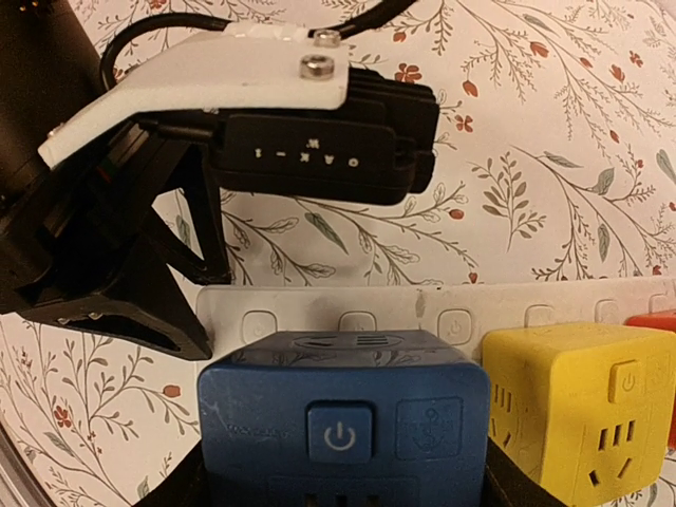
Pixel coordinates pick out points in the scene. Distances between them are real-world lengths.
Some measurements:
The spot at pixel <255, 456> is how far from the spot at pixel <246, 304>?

Roughly 9.1 cm.

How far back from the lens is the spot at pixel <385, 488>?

Roughly 6.2 cm.

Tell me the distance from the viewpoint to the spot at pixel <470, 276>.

Roughly 17.9 cm.

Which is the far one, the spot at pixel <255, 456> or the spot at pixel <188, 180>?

The spot at pixel <188, 180>.

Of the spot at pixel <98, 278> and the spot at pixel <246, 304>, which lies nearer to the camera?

The spot at pixel <98, 278>.

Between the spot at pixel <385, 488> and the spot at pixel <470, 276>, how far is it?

Roughly 13.6 cm.

